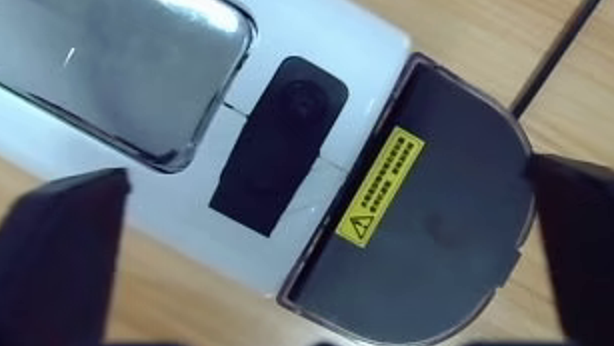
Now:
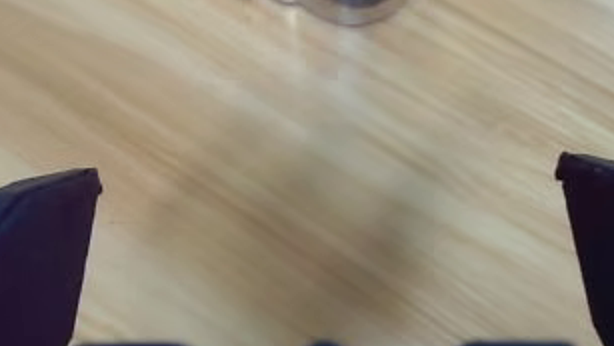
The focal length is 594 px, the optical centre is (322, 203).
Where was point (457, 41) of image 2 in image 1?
hidden
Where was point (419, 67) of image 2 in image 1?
hidden
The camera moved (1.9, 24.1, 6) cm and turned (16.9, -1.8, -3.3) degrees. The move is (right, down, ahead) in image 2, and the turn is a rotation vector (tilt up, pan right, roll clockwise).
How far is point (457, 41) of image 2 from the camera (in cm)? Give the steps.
In image 1: hidden, so can't triangulate
Depth ≈ 29.7 cm
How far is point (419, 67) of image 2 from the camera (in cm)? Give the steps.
In image 1: hidden, so can't triangulate
Depth ≈ 29.4 cm
